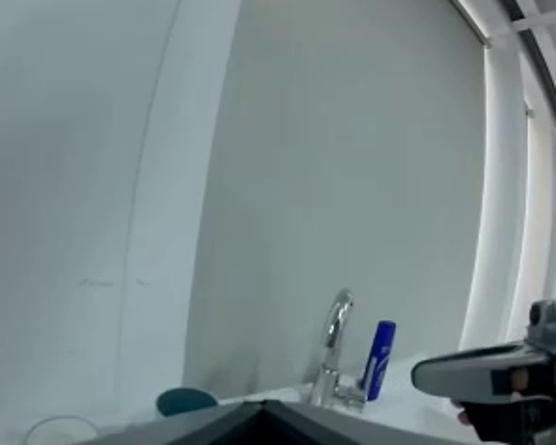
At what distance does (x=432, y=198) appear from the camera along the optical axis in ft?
3.296

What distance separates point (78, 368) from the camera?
0.971 ft

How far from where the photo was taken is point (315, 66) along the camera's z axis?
27.57 inches

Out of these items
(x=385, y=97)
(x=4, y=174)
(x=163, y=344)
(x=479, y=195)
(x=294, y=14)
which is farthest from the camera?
(x=479, y=195)

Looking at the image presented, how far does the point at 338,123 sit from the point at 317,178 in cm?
16.8

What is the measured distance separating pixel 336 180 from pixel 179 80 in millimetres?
463

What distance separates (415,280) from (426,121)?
579 millimetres

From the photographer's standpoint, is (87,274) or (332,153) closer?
(87,274)

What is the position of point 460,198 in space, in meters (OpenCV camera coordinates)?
(0.794, -0.120, 1.148)

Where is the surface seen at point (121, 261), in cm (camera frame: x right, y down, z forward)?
(-20.4, 4.7, 33.7)

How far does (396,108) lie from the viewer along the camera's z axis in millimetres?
883

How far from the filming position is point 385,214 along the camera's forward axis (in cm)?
84.5

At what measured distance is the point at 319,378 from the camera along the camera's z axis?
453 millimetres

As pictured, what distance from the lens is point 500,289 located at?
1.227m

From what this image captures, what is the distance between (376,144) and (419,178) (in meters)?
0.251

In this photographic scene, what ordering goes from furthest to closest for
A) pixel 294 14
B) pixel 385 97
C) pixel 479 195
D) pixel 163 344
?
pixel 479 195
pixel 385 97
pixel 294 14
pixel 163 344

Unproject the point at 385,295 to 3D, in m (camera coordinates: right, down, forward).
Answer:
(0.342, 0.223, 0.855)

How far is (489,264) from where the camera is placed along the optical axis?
1.282m

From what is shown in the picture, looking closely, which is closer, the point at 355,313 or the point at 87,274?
the point at 87,274

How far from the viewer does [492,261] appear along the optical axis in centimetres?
127.3

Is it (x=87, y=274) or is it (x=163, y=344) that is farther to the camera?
(x=163, y=344)

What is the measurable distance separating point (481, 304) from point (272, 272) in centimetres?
127.2

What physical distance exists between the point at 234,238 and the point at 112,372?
0.340m
